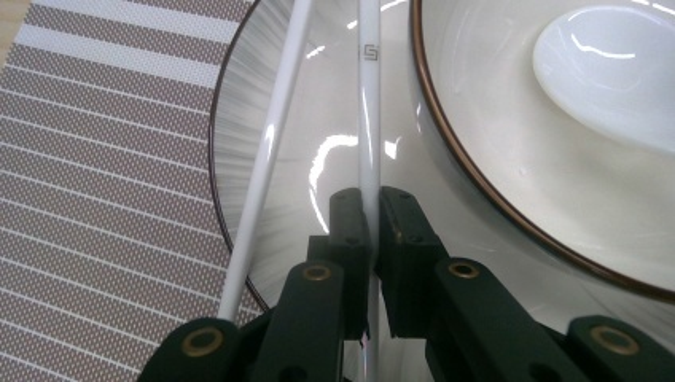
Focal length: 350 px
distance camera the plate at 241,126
12.7 centimetres.
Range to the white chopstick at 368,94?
9.0 centimetres.
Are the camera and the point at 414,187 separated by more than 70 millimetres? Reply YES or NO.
YES.
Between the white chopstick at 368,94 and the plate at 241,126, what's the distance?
5.7 centimetres.
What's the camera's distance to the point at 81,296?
15.3 centimetres.
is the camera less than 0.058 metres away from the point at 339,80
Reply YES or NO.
NO.
